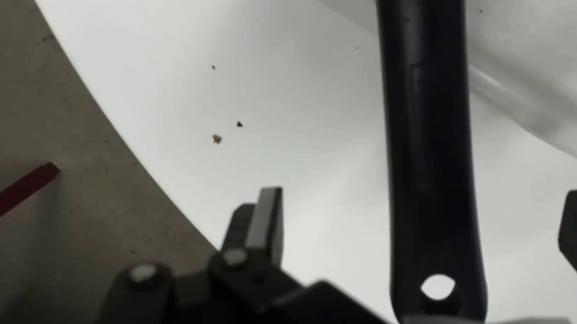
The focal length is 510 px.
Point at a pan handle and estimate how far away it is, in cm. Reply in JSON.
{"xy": [427, 94], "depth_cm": 14.7}
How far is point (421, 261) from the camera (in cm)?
16.0
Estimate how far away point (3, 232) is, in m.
1.207
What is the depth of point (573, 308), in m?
0.256
